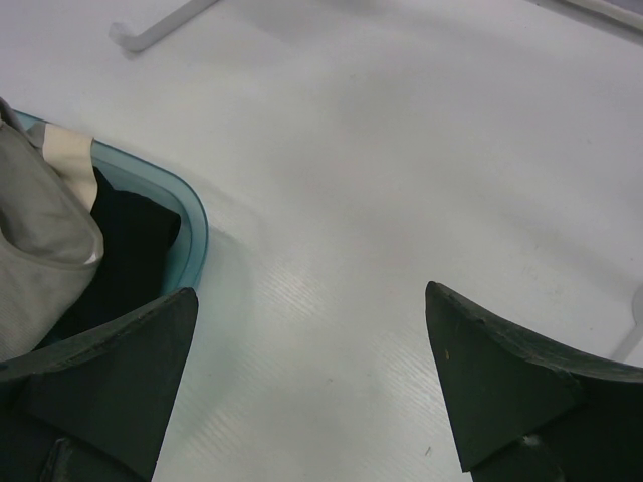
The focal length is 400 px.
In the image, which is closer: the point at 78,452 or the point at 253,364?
the point at 78,452

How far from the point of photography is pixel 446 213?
1.202 feet

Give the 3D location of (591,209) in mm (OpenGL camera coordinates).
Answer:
(242, 31, -356)

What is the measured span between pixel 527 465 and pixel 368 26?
1.551 feet

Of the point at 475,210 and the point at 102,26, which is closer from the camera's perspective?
the point at 475,210

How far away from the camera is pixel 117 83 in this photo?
452 mm

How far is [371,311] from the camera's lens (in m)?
0.34

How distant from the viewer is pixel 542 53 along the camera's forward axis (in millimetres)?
417

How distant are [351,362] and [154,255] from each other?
0.19 m

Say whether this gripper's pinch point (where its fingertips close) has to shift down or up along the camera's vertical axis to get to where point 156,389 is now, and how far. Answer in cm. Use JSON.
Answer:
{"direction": "down", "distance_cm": 2.2}

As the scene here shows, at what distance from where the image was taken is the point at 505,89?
406 mm

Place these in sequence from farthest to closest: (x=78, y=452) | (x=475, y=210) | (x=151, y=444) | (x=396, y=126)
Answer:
1. (x=396, y=126)
2. (x=475, y=210)
3. (x=151, y=444)
4. (x=78, y=452)

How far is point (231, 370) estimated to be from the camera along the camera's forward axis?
1.099 ft

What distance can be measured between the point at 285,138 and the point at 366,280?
17.0 cm

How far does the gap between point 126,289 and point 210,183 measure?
13.1 cm

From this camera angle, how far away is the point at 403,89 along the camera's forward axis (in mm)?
416

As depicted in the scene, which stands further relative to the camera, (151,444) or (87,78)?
(87,78)

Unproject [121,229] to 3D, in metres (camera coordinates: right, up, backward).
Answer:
(-0.169, 0.012, -0.329)

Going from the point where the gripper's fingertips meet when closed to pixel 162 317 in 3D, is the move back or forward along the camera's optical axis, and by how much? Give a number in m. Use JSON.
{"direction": "back", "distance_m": 0.031}

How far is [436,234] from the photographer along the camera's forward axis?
0.36 m

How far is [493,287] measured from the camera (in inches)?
13.38

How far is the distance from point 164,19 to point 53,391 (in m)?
0.50

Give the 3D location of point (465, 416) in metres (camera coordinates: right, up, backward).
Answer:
(0.039, -0.047, -0.108)

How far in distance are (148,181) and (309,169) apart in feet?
0.49

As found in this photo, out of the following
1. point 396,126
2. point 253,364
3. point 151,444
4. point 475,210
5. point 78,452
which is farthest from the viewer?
point 396,126

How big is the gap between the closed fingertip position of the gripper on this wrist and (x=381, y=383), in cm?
20.3

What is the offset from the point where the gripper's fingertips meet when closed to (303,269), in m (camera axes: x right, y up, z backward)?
(-0.013, -0.004, -0.210)
